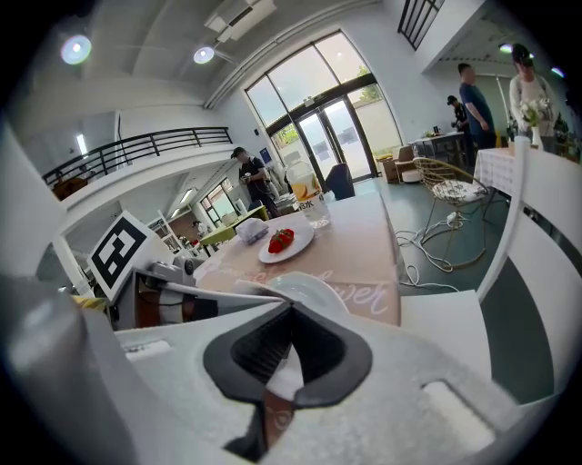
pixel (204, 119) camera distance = 3.2 metres.
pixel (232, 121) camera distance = 3.7 metres.
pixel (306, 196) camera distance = 0.3 metres.
